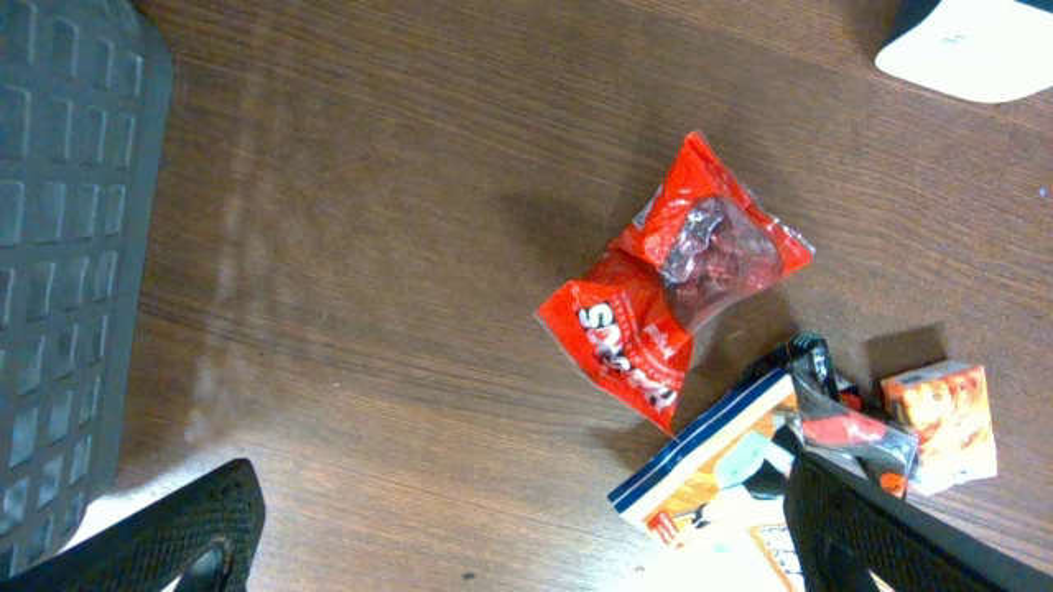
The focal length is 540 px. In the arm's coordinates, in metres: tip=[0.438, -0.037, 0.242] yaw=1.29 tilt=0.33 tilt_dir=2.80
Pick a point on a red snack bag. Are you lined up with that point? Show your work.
Red snack bag: at (675, 288)
Going straight down, the gripper lands at: (517, 300)
Error right in the picture ≈ 0.092 m
Error up in the picture ≈ 0.012 m
Picture right, in the arm's axes = (cos(yaw), sin(yaw)) = (cos(1.29), sin(1.29)) = (0.277, 0.961)
Picture up, in the arm's axes = (-sin(yaw), cos(yaw)) = (-0.961, 0.277)
Move = error right × picture right + error up × picture up = 0.092 × (0.277, 0.961) + 0.012 × (-0.961, 0.277) = (0.014, 0.092) m
Target = tip + move = (0.438, -0.037) + (0.014, 0.092) = (0.452, 0.055) m
Length of the move = √(0.014² + 0.092²) = 0.093 m
Lined up (within 0.02 m)? 0.093 ≥ 0.02, so no
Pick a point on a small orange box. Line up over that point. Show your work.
Small orange box: at (943, 423)
Going straight down, the gripper lands at: (517, 300)
Error right in the picture ≈ 0.266 m
Error up in the picture ≈ -0.071 m
Picture right, in the arm's axes = (cos(yaw), sin(yaw)) = (cos(1.29), sin(1.29)) = (0.277, 0.961)
Picture up, in the arm's axes = (-sin(yaw), cos(yaw)) = (-0.961, 0.277)
Move = error right × picture right + error up × picture up = 0.266 × (0.277, 0.961) + (-0.071) × (-0.961, 0.277) = (0.142, 0.236) m
Target = tip + move = (0.438, -0.037) + (0.142, 0.236) = (0.580, 0.199) m
Length of the move = √(0.142² + 0.236²) = 0.275 m
Already lined up (within 0.02 m)? 0.275 ≥ 0.02, so no
